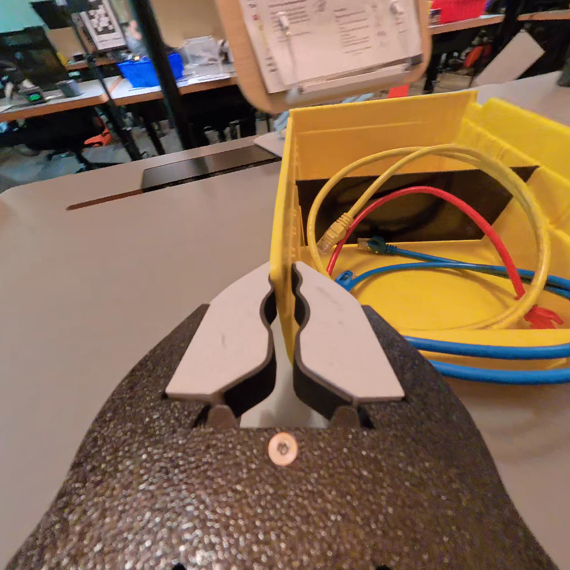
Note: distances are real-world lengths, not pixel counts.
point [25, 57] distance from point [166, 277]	291 cm.
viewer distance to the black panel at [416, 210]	23 cm.
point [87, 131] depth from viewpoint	135 cm.
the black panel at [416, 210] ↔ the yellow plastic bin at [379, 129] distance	13 cm.
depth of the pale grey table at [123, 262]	29 cm.
